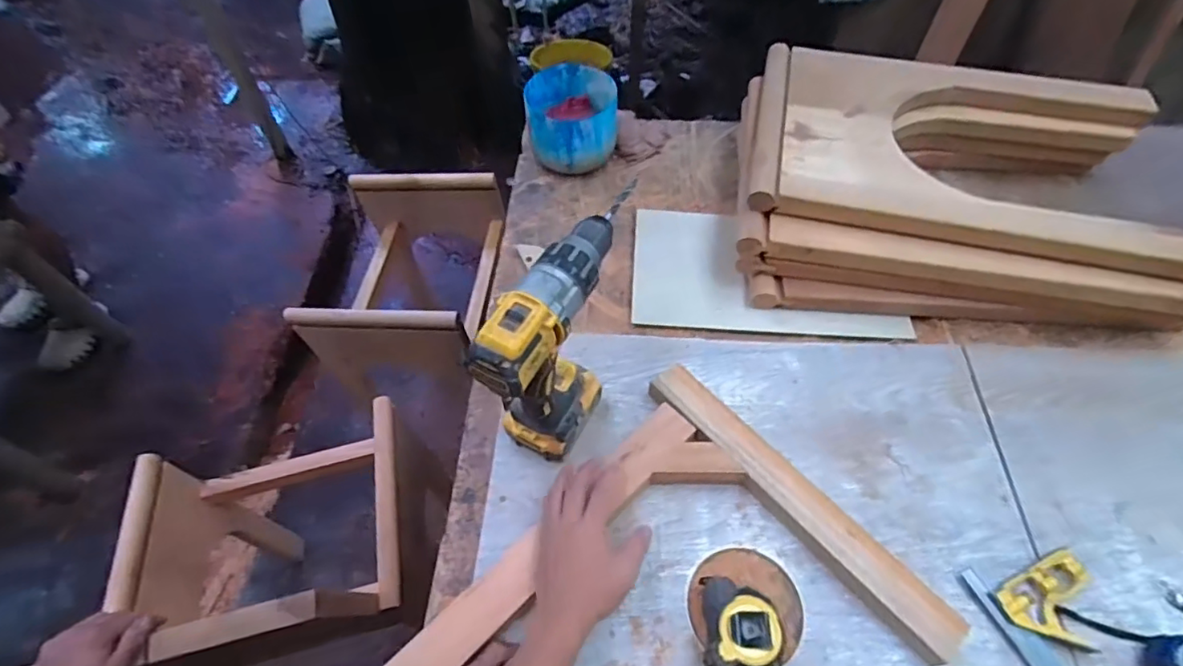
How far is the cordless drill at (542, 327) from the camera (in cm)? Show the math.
Opposite edges: (637, 180), (503, 405)
True size ≈ 28.4 cm
Size in pixels = √((637 - 503)² + (405 - 180)²) = 262 px
Focal length ≈ 570 px
Depth = focal length · true size / size in pixels = 570 · 28.4 / 262 = 61.8 cm
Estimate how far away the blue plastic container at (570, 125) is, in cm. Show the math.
Opposite edges: (570, 63), (570, 175)
True size ≈ 19.4 cm
Size in pixels = 175 - 63 = 112 px
Depth = focal length · true size / size in pixels = 570 · 19.4 / 112 = 98.7 cm
